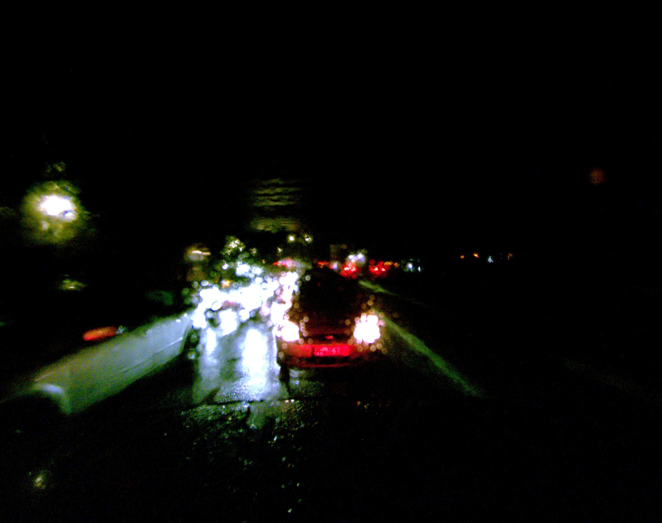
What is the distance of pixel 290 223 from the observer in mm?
18757

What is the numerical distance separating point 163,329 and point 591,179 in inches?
228

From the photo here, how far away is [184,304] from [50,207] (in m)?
11.7

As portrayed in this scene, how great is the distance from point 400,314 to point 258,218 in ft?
39.9

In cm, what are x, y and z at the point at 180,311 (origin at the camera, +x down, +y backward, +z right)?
(87, -423, -260)

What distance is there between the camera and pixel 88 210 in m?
13.8

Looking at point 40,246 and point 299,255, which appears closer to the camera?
point 40,246

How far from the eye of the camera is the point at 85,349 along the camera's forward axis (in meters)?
2.61

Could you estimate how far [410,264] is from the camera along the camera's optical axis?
204 ft

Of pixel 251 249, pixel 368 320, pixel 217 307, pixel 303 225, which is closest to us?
pixel 368 320

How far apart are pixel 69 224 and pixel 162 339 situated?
13.0 meters

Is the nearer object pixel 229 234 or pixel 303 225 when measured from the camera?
pixel 303 225

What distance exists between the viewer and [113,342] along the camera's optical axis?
8.47 ft

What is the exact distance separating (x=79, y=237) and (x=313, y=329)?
14.7m

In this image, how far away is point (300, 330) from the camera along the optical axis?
362 cm

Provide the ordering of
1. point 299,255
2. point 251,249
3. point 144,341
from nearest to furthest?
point 144,341
point 299,255
point 251,249

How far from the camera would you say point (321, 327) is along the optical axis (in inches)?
143

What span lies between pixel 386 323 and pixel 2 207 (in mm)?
14229

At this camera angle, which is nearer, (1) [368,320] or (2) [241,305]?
(1) [368,320]

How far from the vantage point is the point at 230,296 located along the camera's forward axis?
812 centimetres

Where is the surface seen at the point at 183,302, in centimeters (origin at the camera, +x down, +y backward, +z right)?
(73, -436, -262)

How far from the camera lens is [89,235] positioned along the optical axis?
1247 cm

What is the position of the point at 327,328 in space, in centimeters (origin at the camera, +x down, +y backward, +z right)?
(100, -366, -6)
